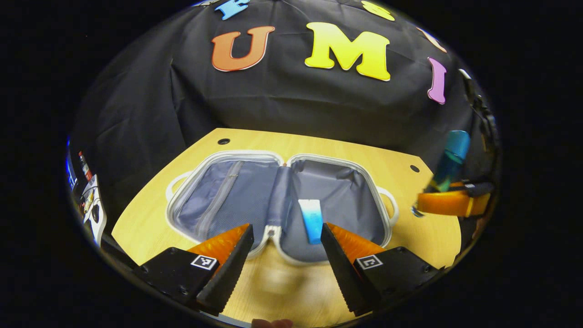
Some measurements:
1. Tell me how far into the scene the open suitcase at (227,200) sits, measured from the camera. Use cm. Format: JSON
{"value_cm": 25.7}
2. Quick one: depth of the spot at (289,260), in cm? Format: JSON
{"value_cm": 16.2}
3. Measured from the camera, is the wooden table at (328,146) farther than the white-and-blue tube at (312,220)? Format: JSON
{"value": true}
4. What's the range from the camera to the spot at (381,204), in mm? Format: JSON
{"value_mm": 241}
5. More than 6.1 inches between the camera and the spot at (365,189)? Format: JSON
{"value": true}
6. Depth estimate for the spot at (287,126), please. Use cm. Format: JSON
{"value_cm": 59.9}
